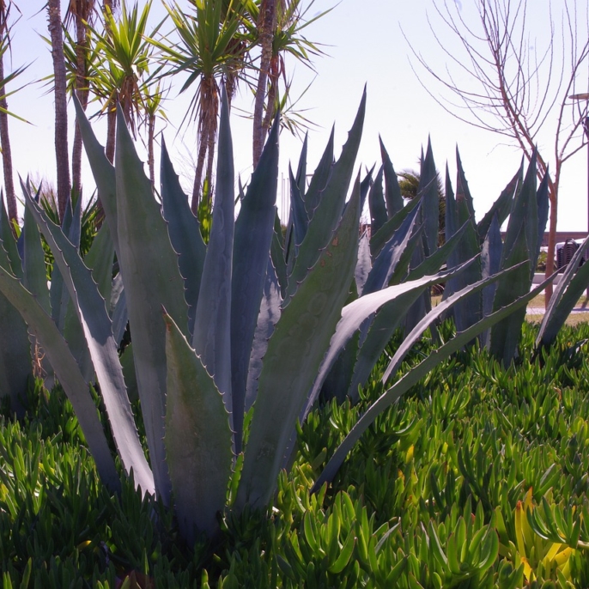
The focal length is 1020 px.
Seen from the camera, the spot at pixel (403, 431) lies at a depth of 3.2 m.
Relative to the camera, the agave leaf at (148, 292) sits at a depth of 2.9 m.
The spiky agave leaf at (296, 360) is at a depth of 2.9 m.
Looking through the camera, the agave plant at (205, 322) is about 2.9 m away.
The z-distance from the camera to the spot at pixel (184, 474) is 2.9 m.
